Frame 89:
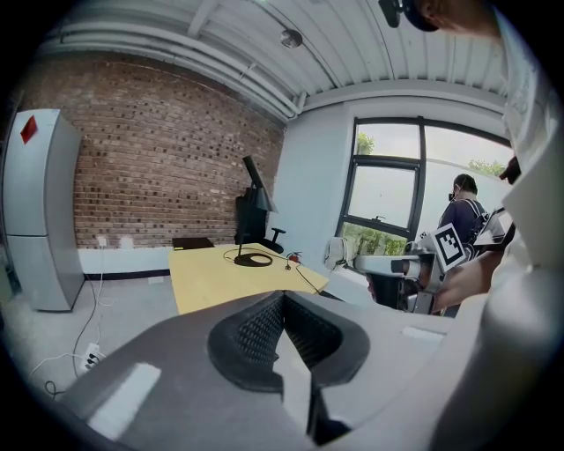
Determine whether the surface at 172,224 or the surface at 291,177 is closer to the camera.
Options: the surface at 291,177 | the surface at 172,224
the surface at 172,224

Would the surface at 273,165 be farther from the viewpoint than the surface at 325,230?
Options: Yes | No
Yes

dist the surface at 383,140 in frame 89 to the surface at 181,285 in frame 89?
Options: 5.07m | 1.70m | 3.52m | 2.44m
2.44m

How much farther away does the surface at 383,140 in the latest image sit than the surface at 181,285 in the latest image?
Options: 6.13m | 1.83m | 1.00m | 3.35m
1.00m

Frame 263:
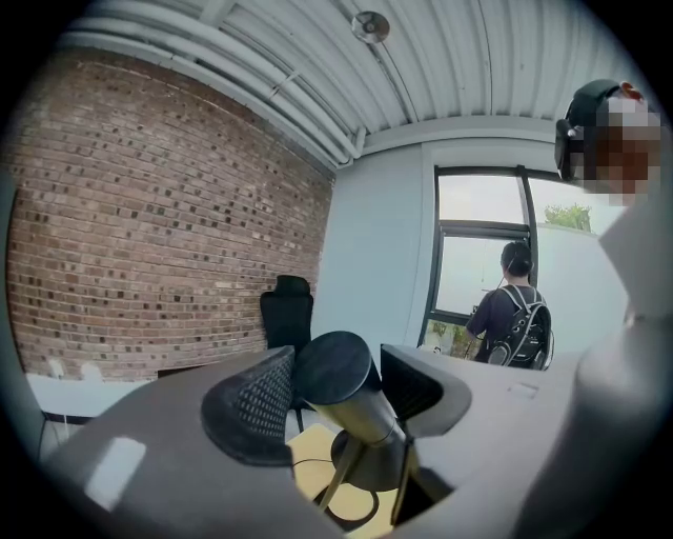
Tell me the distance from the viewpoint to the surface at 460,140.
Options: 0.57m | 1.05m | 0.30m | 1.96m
1.05m

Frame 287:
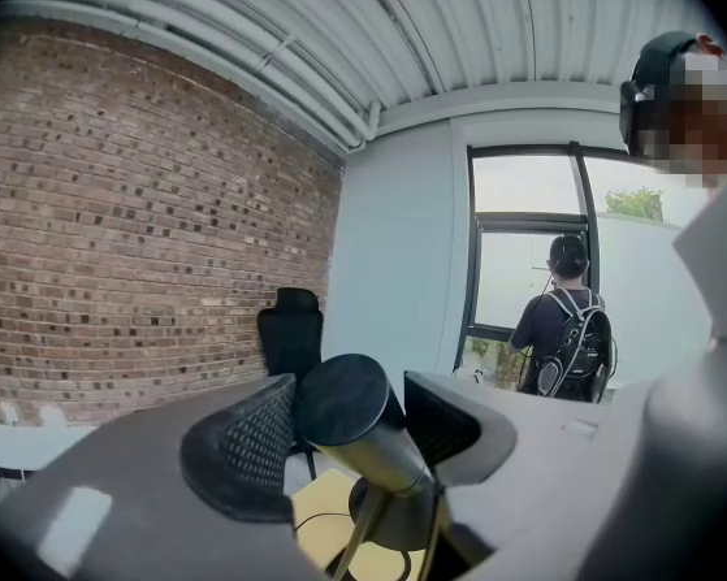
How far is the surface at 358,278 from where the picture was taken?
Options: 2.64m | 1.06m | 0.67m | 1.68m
1.68m

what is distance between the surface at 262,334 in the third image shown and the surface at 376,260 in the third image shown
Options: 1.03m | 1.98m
1.03m

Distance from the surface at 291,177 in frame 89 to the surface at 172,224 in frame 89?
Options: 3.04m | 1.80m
1.80m

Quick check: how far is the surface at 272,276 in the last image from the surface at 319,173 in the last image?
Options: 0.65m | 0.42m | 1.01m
1.01m

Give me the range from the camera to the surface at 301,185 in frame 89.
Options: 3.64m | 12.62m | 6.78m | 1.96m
1.96m

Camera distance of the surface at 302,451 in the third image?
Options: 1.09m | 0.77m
1.09m

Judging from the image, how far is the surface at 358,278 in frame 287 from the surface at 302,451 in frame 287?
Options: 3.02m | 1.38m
1.38m

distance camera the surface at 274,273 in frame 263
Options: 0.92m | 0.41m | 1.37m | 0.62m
1.37m

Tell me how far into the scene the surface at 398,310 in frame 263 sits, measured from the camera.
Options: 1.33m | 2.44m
1.33m

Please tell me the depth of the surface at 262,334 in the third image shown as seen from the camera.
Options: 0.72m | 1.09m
1.09m

